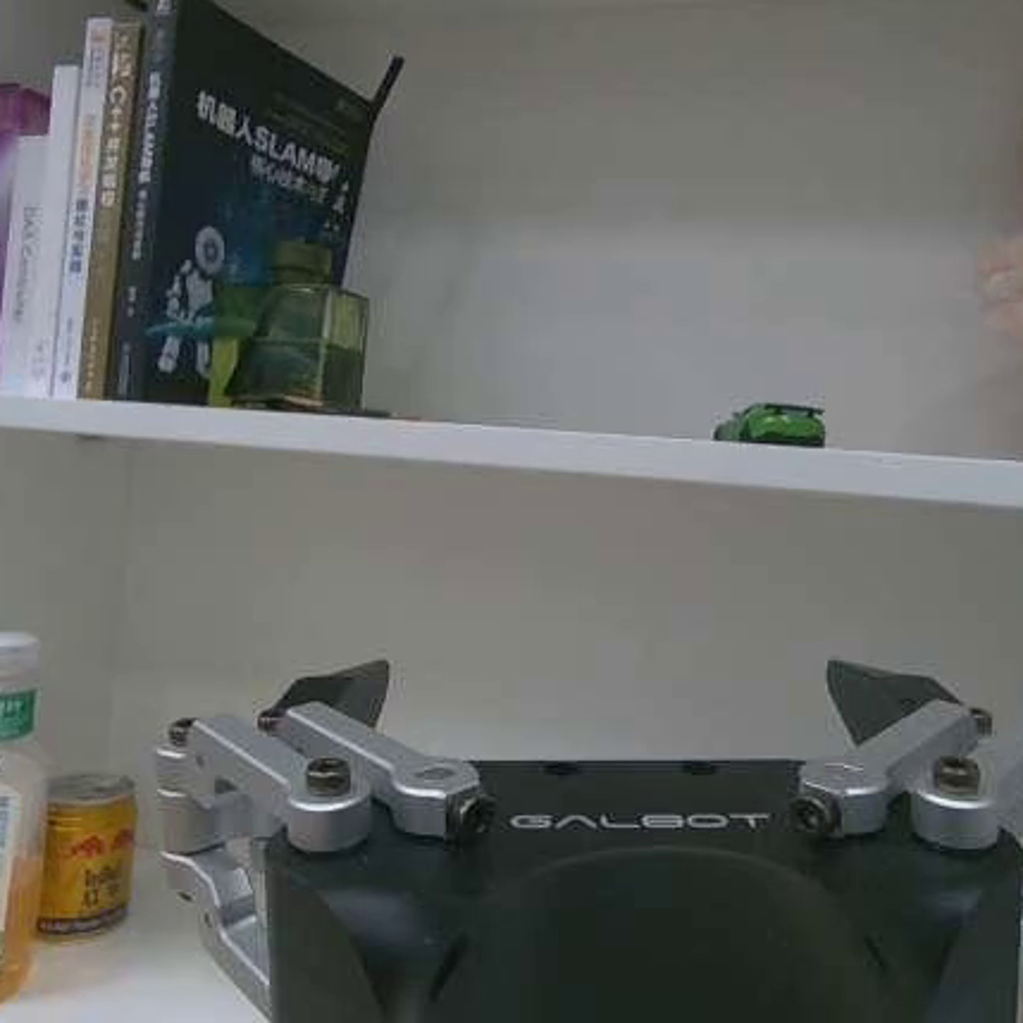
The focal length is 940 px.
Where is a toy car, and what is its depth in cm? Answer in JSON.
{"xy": [783, 425], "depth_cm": 43.9}
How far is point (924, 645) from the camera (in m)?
0.602
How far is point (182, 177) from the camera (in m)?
0.573
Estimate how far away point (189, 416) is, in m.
0.479
